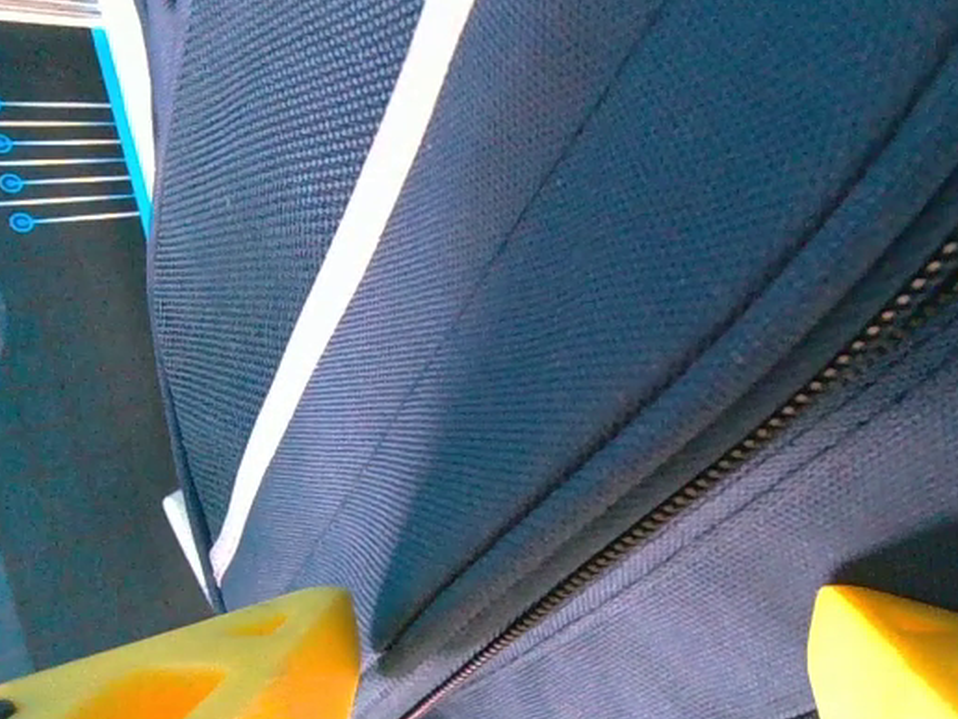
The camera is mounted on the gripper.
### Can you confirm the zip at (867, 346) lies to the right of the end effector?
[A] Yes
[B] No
[A]

